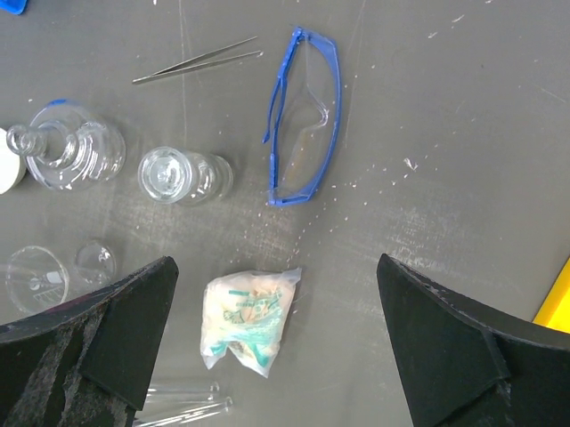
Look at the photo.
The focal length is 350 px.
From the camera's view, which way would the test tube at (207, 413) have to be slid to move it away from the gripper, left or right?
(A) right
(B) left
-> (B)
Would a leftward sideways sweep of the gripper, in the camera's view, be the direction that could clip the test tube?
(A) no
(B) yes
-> (B)
